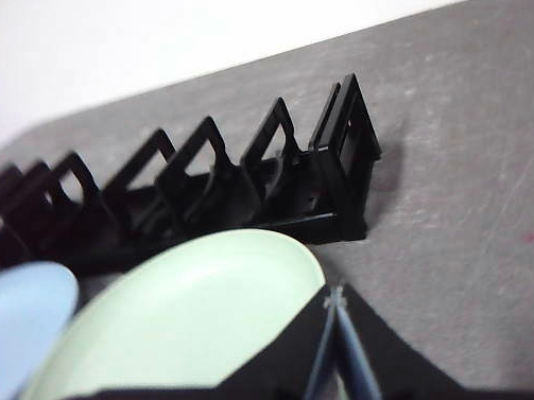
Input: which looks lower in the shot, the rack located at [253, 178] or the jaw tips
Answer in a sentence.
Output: The jaw tips are lower in the shot.
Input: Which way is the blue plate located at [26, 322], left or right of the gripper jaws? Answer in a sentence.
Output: The blue plate located at [26, 322] lies to the gripper's left.
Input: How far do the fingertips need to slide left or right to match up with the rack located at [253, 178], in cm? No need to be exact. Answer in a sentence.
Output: Relative to the jaws, the side-to-side position of the rack located at [253, 178] is 6 cm to the left.
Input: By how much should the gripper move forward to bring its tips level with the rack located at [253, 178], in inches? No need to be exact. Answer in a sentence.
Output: Projected onto the approach axis, the distance from the fingertips to the rack located at [253, 178] comes to 9 in.
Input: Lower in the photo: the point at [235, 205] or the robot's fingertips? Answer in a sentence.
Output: The robot's fingertips are lower in the photo.
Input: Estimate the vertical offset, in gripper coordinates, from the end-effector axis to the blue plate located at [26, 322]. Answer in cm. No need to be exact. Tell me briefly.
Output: Go 17 cm down.
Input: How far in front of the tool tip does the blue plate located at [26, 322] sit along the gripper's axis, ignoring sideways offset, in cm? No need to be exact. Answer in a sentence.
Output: Projected onto the approach axis, the distance from the fingertips to the blue plate located at [26, 322] comes to 24 cm.
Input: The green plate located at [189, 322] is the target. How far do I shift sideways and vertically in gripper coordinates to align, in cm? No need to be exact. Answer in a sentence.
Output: Move the gripper 10 cm to the left and 12 cm down.
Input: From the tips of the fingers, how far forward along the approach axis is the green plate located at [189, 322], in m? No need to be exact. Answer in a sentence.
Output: The green plate located at [189, 322] lies ahead of the gripper tips, along the gripper axis, by 0.18 m.
